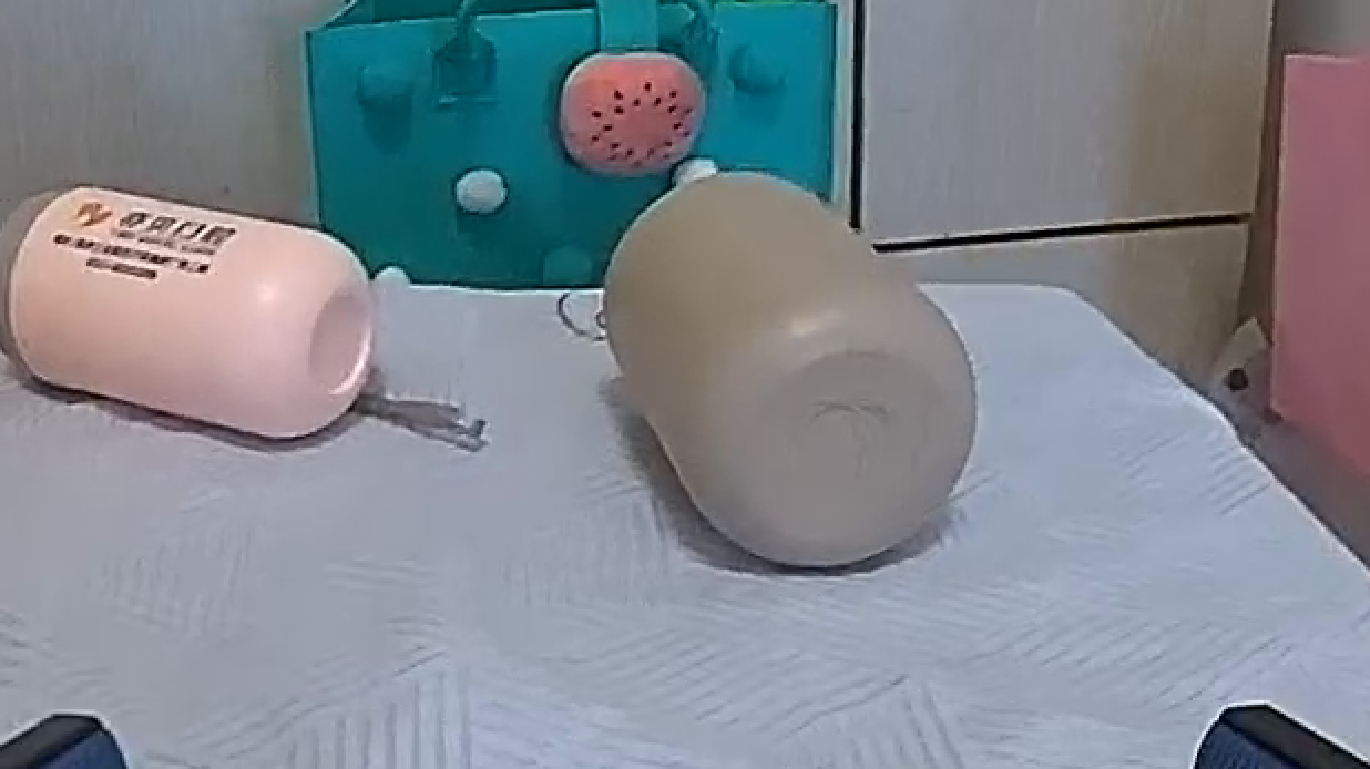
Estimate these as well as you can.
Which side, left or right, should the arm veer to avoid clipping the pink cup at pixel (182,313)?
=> Right
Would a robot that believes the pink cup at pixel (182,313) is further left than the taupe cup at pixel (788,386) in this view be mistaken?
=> No
